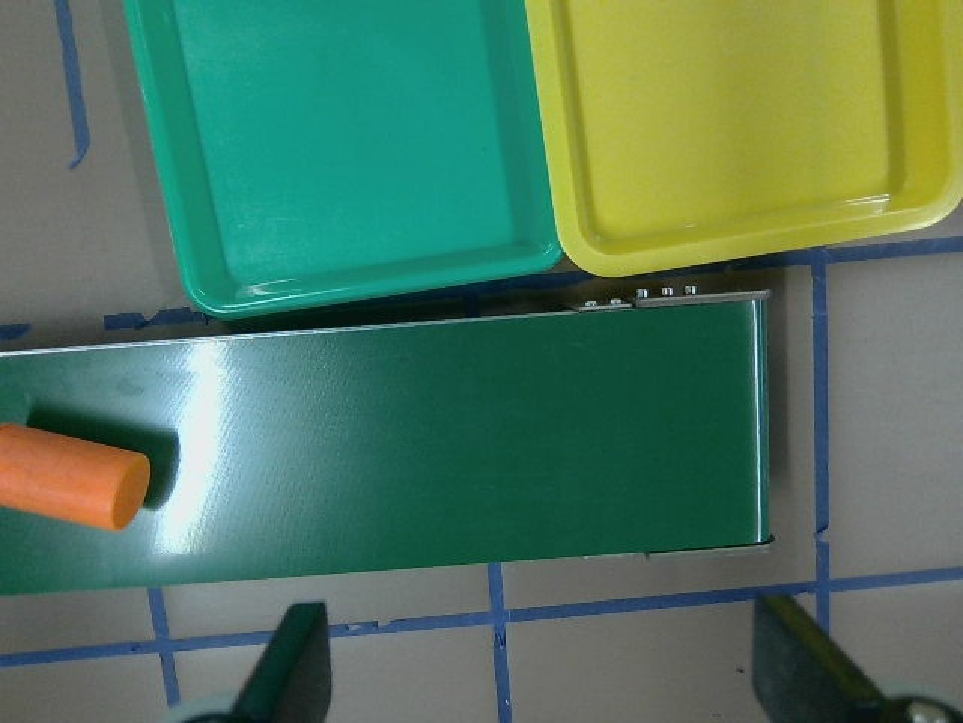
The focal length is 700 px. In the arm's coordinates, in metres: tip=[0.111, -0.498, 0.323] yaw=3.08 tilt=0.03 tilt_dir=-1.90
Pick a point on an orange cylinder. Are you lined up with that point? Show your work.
Orange cylinder: at (54, 475)
Where the gripper would land: (503, 423)
Error right in the image ~ -0.256 m
Error up in the image ~ -0.020 m
Image right, in the arm's axes = (cos(yaw), sin(yaw)) = (cos(3.08), sin(3.08)) = (-0.998, 0.062)
Image up, in the arm's axes = (-sin(yaw), cos(yaw)) = (-0.062, -0.998)
Move = error right * image right + error up * image up = -0.256 * (-0.998, 0.062) + (-0.020) * (-0.062, -0.998) = (0.257, 0.004) m
New position = tip + move = (0.111, -0.498) + (0.257, 0.004) = (0.368, -0.494) m
Distance to move = sqrt(0.257**2 + 0.004**2) = 0.257 m
Lined up (within 0.02 m)? 0.257 >= 0.02, so no
